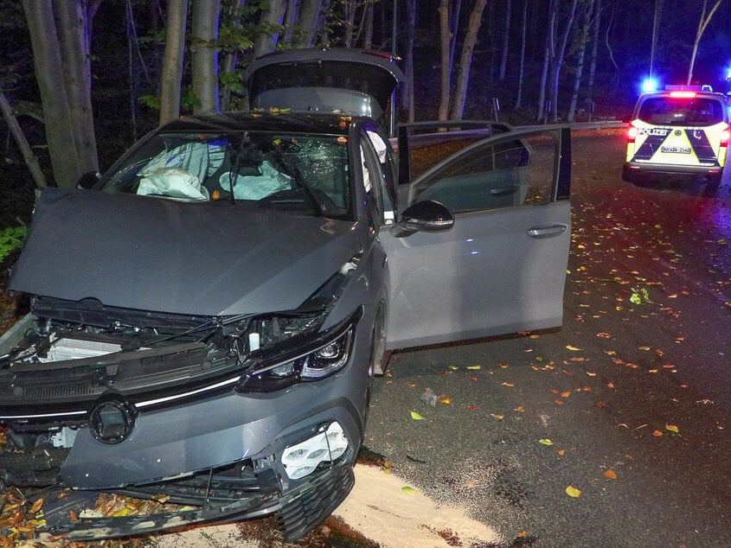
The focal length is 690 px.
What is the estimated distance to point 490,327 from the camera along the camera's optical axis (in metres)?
5.05

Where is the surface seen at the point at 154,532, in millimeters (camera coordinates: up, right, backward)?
(-1111, -905, -2938)

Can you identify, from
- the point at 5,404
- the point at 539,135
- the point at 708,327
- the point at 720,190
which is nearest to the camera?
the point at 5,404

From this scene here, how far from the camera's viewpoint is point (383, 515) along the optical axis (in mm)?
3642

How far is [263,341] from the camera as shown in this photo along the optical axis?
329 cm

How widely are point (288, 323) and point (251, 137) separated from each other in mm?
1855

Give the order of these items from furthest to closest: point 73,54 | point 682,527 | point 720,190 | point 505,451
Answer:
point 720,190 → point 73,54 → point 505,451 → point 682,527

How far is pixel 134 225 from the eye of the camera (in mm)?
3718

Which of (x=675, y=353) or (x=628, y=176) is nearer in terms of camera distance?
(x=675, y=353)

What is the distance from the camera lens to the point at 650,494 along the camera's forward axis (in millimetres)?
3933

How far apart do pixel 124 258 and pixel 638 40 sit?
66.8 meters

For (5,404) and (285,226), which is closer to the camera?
(5,404)

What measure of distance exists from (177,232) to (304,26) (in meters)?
12.7

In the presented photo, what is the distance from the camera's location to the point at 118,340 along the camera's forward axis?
130 inches

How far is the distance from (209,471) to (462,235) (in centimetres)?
256

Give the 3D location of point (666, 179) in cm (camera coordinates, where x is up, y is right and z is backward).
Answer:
(213, 676, -1556)

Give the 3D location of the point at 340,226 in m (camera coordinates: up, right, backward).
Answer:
(0.27, -0.14, -3.95)

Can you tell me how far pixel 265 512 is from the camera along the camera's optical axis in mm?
2968

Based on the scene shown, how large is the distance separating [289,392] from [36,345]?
1320 millimetres

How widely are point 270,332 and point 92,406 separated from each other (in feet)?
2.82

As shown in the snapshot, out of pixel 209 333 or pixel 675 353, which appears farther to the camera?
pixel 675 353

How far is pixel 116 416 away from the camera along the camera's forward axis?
293 cm

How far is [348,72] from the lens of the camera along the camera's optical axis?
8013 millimetres
